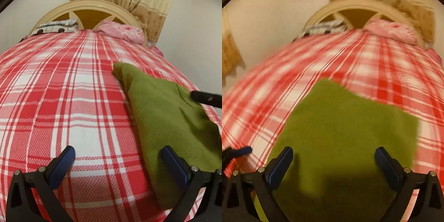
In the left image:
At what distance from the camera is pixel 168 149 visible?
9.8 centimetres

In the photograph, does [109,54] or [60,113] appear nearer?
[60,113]

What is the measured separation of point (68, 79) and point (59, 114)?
0.334 ft

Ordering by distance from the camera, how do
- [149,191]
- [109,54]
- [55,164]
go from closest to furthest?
[55,164] → [149,191] → [109,54]

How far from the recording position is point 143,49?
85.0 cm

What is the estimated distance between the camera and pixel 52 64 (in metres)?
0.254

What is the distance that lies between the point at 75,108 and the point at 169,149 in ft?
0.475

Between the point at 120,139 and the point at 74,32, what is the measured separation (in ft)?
4.265

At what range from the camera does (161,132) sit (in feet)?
0.410

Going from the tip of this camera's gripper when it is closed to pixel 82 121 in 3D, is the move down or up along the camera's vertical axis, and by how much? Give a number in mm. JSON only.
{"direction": "up", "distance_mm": 27}

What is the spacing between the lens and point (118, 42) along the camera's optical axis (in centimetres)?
71.9

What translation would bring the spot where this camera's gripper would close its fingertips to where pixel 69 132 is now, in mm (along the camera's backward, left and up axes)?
(-2, 64, 14)

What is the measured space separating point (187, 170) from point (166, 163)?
3.4 cm

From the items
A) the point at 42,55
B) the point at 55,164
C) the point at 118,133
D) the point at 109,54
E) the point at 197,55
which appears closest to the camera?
the point at 55,164

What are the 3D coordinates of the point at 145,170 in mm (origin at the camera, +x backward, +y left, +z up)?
(-115, -44, -78)

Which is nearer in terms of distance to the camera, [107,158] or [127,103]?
[107,158]

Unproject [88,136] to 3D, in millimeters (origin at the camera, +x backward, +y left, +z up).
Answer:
(-133, 30, -34)

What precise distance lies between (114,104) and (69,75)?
13.2 cm

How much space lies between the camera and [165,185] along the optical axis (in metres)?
0.086

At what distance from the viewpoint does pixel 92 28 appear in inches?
46.15

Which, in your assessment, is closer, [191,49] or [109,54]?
[109,54]

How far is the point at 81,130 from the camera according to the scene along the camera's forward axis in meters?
0.137

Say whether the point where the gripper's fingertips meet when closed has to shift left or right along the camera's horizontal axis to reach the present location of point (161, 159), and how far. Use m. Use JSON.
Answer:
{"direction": "right", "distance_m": 0.052}

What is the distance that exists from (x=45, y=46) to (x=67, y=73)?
1.289ft

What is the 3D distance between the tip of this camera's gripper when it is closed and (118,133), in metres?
0.021

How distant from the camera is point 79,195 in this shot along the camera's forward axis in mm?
80

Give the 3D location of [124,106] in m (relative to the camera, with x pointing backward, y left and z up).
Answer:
(-0.192, -0.025, 0.009)
